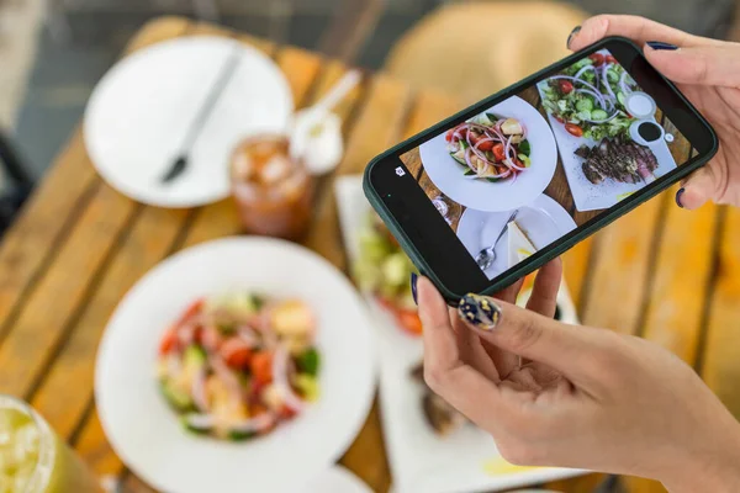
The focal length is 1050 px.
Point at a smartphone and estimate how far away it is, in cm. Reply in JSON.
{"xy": [535, 168], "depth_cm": 45.1}
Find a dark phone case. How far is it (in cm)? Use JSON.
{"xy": [558, 245], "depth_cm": 44.3}
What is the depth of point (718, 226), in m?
0.609
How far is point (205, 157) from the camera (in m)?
0.623
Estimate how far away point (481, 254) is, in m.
0.436
